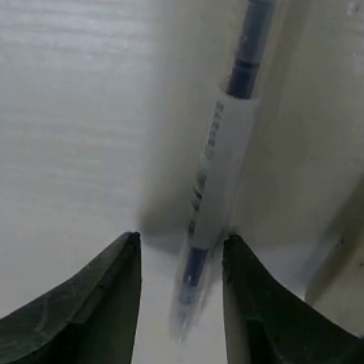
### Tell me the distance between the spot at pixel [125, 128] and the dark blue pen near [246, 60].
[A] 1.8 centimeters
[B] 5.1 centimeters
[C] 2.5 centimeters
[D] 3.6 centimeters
[D]

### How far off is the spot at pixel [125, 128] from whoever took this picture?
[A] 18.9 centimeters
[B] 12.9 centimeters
[B]

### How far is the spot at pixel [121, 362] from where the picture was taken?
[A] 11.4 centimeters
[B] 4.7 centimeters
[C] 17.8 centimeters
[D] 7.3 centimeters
[A]

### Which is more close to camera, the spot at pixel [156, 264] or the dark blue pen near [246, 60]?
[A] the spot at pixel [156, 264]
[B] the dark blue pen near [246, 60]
[B]

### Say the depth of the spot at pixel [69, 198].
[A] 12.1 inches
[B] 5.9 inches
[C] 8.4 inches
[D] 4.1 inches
[B]

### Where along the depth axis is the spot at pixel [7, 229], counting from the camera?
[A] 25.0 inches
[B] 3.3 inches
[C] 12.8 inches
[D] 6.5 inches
[D]

